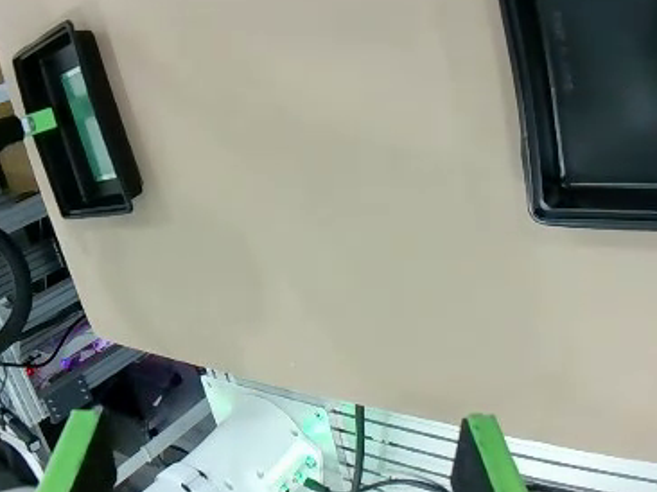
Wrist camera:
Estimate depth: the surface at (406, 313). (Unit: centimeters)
about 47.5 centimeters

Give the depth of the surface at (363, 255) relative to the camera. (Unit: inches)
about 18.8 inches

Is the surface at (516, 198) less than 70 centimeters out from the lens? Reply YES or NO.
YES

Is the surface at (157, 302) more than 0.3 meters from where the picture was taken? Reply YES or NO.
YES

